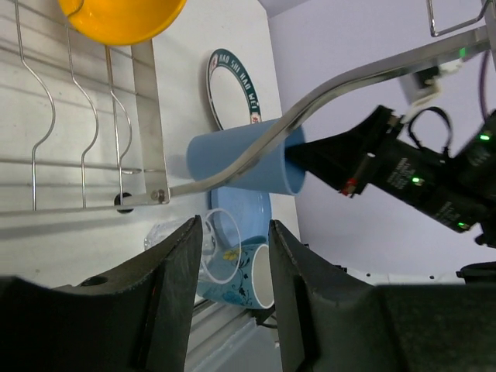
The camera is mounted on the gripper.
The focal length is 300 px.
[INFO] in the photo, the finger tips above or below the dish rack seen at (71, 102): below
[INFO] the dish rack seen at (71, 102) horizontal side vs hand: left
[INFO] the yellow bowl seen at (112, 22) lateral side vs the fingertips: left
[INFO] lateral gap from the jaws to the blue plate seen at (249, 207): 0.7 cm right
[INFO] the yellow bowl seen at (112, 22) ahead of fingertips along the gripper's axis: 20.9 cm
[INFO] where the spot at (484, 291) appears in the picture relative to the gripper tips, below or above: below
